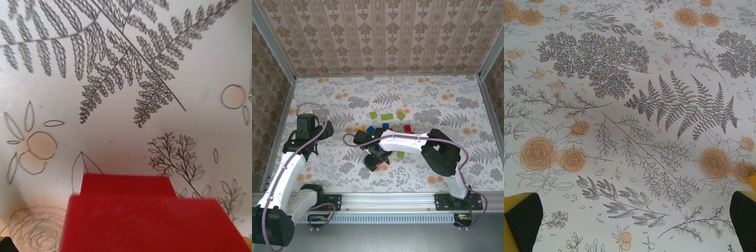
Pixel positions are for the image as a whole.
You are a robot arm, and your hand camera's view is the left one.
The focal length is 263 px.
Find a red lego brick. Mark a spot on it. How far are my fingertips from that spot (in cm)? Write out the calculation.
Where the fingertips would meet: pixel (112, 247), depth ~ 9.3 cm
Red lego brick: pixel (154, 249), depth ~ 5.4 cm
Forward = object depth - fingertip depth = 5.4 - 9.3 = -3.9 cm
Right of the fingertips ~ 0.8 cm
Down from the fingertips ~ -1.5 cm
Straight-line distance = sqrt(forward**2 + right**2 + down**2) = sqrt((-3.9)**2 + 0.8**2 + (-1.5)**2) = 4.3 cm
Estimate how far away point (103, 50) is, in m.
0.08
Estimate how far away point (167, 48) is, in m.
0.08
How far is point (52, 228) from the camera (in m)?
0.11
